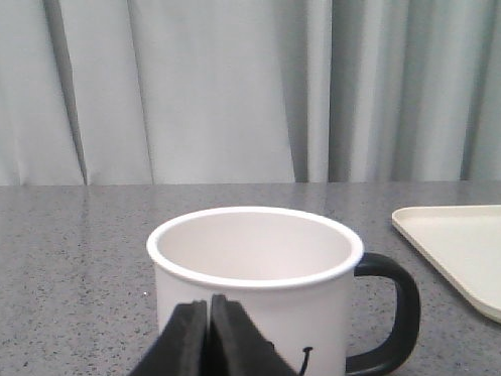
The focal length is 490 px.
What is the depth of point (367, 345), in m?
0.292
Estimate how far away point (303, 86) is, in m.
0.632
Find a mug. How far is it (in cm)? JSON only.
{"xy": [285, 262], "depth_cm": 26.0}
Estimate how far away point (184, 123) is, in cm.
63.8
